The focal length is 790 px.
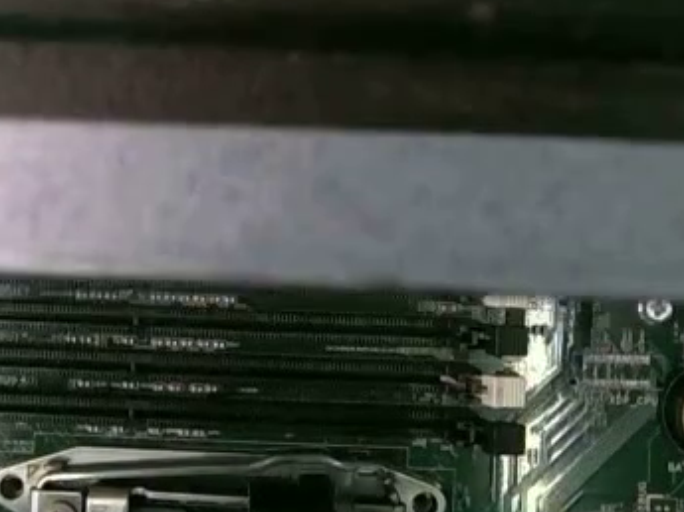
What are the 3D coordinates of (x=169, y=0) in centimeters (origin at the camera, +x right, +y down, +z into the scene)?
(-0.7, -1.0, 3.1)

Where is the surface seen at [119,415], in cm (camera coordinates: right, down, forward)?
(-5.0, 3.6, 17.6)

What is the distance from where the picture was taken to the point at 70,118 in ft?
0.103

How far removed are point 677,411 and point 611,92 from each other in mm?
173

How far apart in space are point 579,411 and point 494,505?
29 mm

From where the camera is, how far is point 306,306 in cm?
18.1

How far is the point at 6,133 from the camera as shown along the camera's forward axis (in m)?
0.031

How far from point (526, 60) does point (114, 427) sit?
16.1 cm

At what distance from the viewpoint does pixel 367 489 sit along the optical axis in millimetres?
181

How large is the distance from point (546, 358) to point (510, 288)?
16.2 centimetres

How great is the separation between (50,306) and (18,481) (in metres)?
0.041

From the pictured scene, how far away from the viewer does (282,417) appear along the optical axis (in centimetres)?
18.0

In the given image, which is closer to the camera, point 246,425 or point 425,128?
point 425,128

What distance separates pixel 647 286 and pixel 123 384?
15.7 centimetres

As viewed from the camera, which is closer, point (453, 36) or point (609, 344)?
point (453, 36)

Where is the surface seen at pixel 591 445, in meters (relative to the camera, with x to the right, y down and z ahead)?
(0.057, 0.043, 0.191)

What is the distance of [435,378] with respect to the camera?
0.183 meters

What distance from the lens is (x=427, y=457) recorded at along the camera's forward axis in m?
0.186

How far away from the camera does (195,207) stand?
0.032 metres

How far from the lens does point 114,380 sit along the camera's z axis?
0.577 feet

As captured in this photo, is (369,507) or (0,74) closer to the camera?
(0,74)
